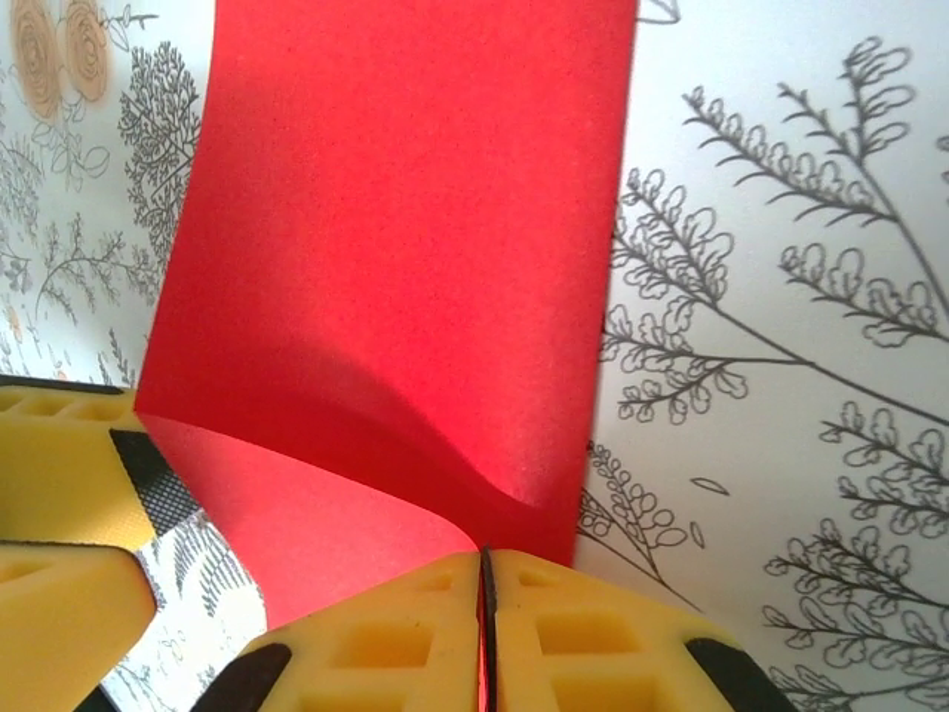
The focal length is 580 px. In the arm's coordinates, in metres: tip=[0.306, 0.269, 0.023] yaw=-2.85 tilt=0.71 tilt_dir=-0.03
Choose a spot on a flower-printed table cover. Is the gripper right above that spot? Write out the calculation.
Flower-printed table cover: pixel (765, 493)
Where the gripper would land: (517, 552)
Error right in the image: about 0.038 m
Error up in the image: about 0.021 m
Image right, in the arm's axes = (cos(yaw), sin(yaw)) = (cos(-2.85), sin(-2.85)) = (-0.958, -0.287)
Image up, in the arm's axes = (-sin(yaw), cos(yaw)) = (0.287, -0.958)
Move = error right * image right + error up * image up = 0.038 * (-0.958, -0.287) + 0.021 * (0.287, -0.958) = (-0.030, -0.031) m
Target = tip + move = (0.306, 0.269) + (-0.030, -0.031) = (0.276, 0.238) m
Distance to move = sqrt((-0.030)^2 + (-0.031)^2) = 0.043 m
Lined up (within 0.02 m)? 0.043 >= 0.02, so no
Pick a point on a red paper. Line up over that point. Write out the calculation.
Red paper: pixel (380, 310)
Where the gripper would land: (517, 552)
Error right in the image: about -0.030 m
Error up in the image: about 0.039 m
Image right, in the arm's axes = (cos(yaw), sin(yaw)) = (cos(-2.85), sin(-2.85)) = (-0.958, -0.287)
Image up, in the arm's axes = (-sin(yaw), cos(yaw)) = (0.287, -0.958)
Move = error right * image right + error up * image up = -0.030 * (-0.958, -0.287) + 0.039 * (0.287, -0.958) = (0.040, -0.029) m
Target = tip + move = (0.306, 0.269) + (0.040, -0.029) = (0.346, 0.240) m
Distance to move = sqrt(0.040^2 + (-0.029)^2) = 0.049 m
Already lined up (within 0.02 m)? 0.049 >= 0.02, so no
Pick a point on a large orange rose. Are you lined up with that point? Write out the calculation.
Large orange rose: pixel (37, 58)
Where the gripper would land: (517, 552)
Error right in the image: about -0.187 m
Error up in the image: about 0.110 m
Image right, in the arm's axes = (cos(yaw), sin(yaw)) = (cos(-2.85), sin(-2.85)) = (-0.958, -0.287)
Image up, in the arm's axes = (-sin(yaw), cos(yaw)) = (0.287, -0.958)
Move = error right * image right + error up * image up = -0.187 * (-0.958, -0.287) + 0.110 * (0.287, -0.958) = (0.211, -0.052) m
Target = tip + move = (0.306, 0.269) + (0.211, -0.052) = (0.517, 0.217) m
Distance to move = sqrt(0.211^2 + (-0.052)^2) = 0.217 m
Lined up (within 0.02 m)? 0.217 >= 0.02, so no
